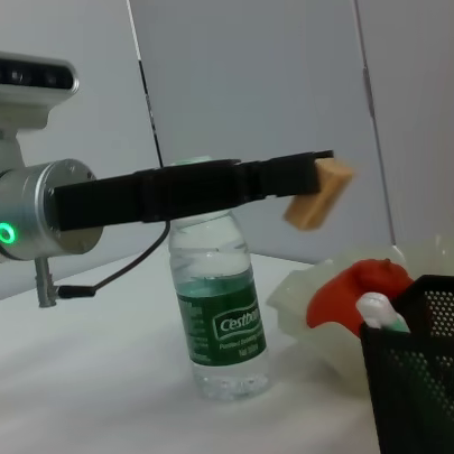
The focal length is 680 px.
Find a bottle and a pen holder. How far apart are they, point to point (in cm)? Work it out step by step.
Bottle: pixel (212, 271), depth: about 48.7 cm
Pen holder: pixel (422, 370), depth: about 29.8 cm
Difference across the image: about 6.9 cm
Depth difference = 48.7 - 29.8 = 18.9 cm
Total distance = sqrt(difference across the image^2 + depth difference^2) = sqrt(6.9^2 + 18.9^2) = 20.1 cm
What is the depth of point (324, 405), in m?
0.472
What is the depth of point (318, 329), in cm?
45.7
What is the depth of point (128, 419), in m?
0.512
